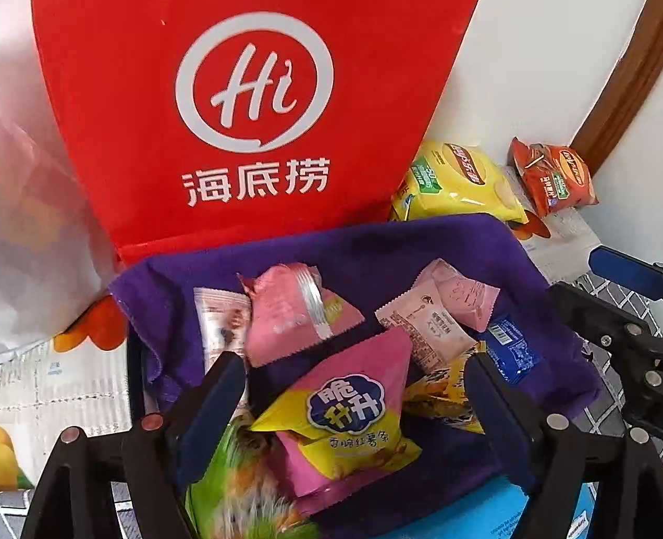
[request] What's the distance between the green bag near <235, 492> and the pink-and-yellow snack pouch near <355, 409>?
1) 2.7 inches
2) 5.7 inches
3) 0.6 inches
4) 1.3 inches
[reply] 1
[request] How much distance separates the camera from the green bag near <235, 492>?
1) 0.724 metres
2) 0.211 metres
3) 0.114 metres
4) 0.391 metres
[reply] 3
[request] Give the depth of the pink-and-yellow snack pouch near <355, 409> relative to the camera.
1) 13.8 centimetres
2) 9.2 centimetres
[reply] 1
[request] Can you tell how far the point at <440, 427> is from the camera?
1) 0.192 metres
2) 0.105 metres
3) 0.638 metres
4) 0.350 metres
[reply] 1
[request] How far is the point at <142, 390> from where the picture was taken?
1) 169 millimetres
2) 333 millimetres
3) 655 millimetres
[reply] 1
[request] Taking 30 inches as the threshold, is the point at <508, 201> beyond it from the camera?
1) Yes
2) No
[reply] 2
